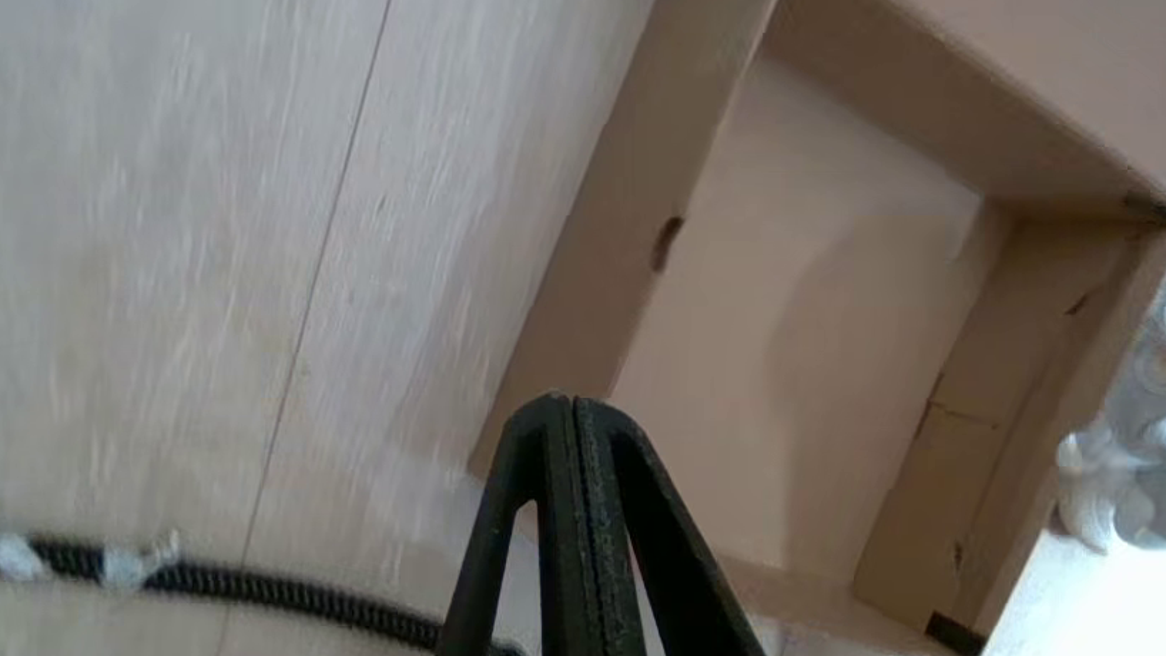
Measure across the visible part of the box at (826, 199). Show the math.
Physical span ≈ 34.1 cm
Endpoints: (612, 111), (1137, 327)
Apparent span = √((1137 − 612)² + (327 − 111)²) = 568 px
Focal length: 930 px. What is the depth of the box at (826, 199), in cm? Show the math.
Distance = focal length × physical span / apparent span = 930 × 34.1 / 568 = 55.8 cm
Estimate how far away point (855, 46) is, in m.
0.509
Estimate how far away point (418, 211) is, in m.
0.529
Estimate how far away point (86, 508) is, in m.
0.523
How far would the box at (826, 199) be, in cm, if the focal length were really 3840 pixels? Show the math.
Distance = focal length × physical span / apparent span = 3840 × 34.1 / 568 = 230.5 cm
